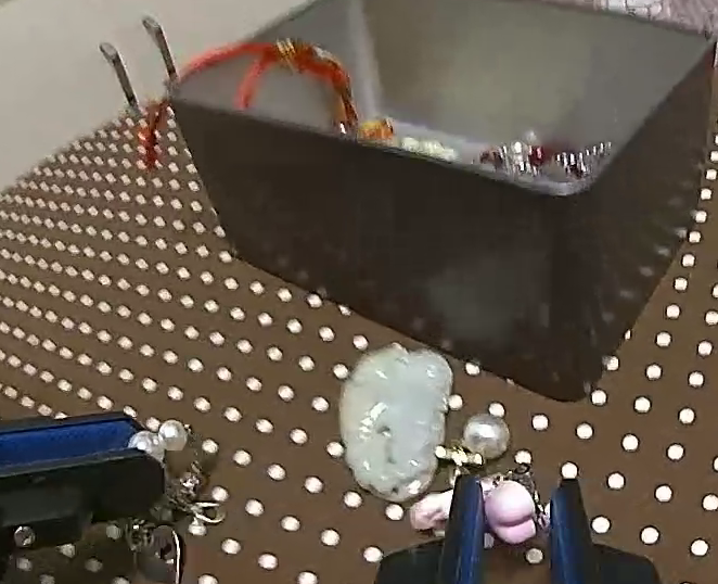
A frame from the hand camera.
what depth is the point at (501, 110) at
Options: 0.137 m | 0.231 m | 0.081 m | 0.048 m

0.231 m

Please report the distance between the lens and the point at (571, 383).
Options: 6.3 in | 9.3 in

6.3 in

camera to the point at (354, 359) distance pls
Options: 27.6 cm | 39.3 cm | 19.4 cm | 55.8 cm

19.4 cm

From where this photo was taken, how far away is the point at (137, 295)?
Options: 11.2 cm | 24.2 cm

24.2 cm

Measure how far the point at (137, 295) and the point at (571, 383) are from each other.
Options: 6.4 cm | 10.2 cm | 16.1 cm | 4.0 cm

16.1 cm

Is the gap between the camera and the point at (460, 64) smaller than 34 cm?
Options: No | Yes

Yes

